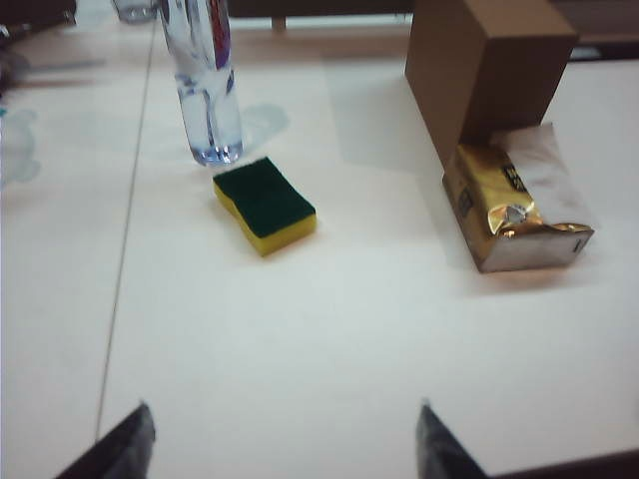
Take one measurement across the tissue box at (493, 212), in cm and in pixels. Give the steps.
Actual size ≈ 15.6 cm
Edges: (445, 170), (555, 266)
Apparent size = √((555 − 445)² + (266 − 170)²) = 146 px
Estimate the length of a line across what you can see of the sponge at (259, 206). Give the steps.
Actual size ≈ 7.0 cm
Edges: (239, 222), (290, 184)
Apparent size = √((290 − 239)² + (222 − 184)²) = 64 px
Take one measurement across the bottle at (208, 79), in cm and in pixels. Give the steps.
Actual size ≈ 5.7 cm
Edges: (177, 84), (232, 76)
Apparent size = √((232 − 177)² + (84 − 76)²) = 56 px
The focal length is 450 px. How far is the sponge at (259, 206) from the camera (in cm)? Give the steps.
Depth = focal length × actual size ÷ apparent size = 450 × 7.0 ÷ 64 = 49.2 cm
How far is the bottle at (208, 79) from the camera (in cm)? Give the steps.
Depth = focal length × actual size ÷ apparent size = 450 × 5.7 ÷ 56 = 45.8 cm
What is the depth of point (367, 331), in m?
0.414
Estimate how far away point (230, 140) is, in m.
0.531
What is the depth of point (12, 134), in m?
0.564
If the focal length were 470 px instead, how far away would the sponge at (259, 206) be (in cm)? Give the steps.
Depth = focal length × actual size ÷ apparent size = 470 × 7.0 ÷ 64 = 51.4 cm
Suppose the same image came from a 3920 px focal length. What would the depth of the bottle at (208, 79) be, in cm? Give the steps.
Depth = focal length × actual size ÷ apparent size = 3920 × 5.7 ÷ 56 = 399.0 cm
